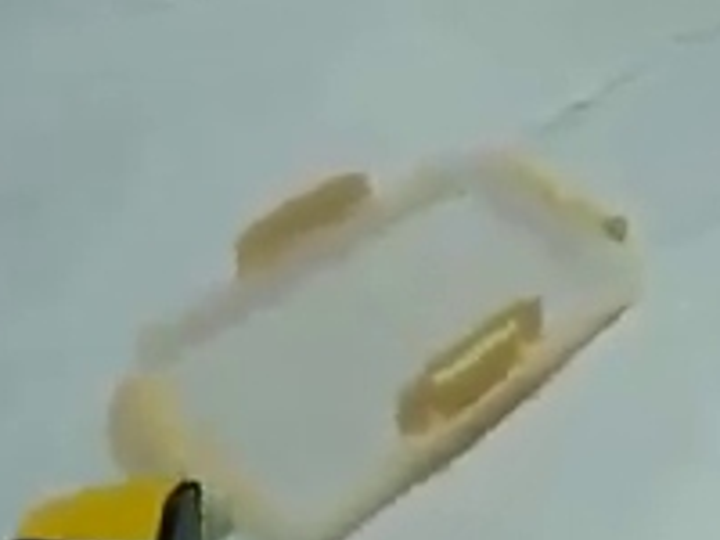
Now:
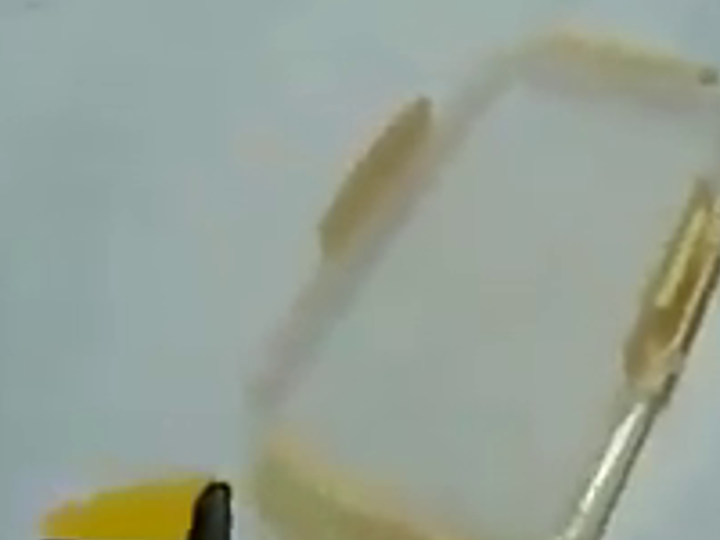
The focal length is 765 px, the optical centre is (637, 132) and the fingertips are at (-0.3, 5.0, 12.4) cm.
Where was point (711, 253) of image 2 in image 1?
[525, 360]
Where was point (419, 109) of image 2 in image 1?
[352, 183]
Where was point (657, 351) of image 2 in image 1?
[440, 419]
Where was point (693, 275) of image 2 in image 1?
[491, 370]
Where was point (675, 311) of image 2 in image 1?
[459, 393]
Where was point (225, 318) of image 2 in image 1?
[155, 292]
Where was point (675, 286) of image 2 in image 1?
[459, 371]
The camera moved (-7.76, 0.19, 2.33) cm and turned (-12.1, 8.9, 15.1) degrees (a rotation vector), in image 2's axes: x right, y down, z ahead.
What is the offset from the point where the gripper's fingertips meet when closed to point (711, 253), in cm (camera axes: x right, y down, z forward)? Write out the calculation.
Match in image 1: (525, 360)
Lens distortion: small
Without the rotation = (525, 360) rotated by (12.1, -8.9, -15.1) degrees = (451, 234)
Shift in x = 451 - 711 = -260 px
Pixels from centre = 451 - 637 = -186 px
Depth = (focal length * move right - pixels from centre * move ahead) / shift = (765 * (-7.76) - (-186) * 2.33) / (-260) = (-5936.4 - (-433.38)) / (-260) = -5503.02 / (-260) = 21.2 cm
Right of the camera = (x - centre x) * depth / focal length = (711 - 637) * 21.2 / 765 = 2.1 cm
Down from the camera = (y - centre y) * depth / focal length = (253 - 132) * 21.2 / 765 = 3.4 cm
From the fingertips = (right, down, depth) - fingertips = (2.1, 3.4, 21.2) - (-0.3, 5.0, 12.4) = (2.4, -1.6, 8.8) cm
Between the fingers? no
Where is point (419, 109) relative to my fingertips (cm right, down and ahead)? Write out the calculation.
Match in image 1: (352, 183)
Lens distortion: noticeable, but triangulation still works here
Without the rotation = (352, 183) rotated by (12.1, -8.9, -15.1) degrees = (213, 115)
Shift in x = 213 - 419 = -206 px
Pixels from centre = 213 - 637 = -424 px
Depth = (focal length * move right - pixels from centre * move ahead) / shift = (765 * (-7.76) - (-424) * 2.33) / (-206) = (-5936.4 - (-987.92)) / (-206) = -4948.48 / (-206) = 24.0 cm
Right of the camera ~ -7.0 cm
Down from the camera ~ -0.7 cm
From the fingertips = (right, down, depth) - fingertips = (-7.0, -0.7, 24.0) - (-0.3, 5.0, 12.4) = (-6.7, -5.7, 11.6) cm
Between the fingers? no
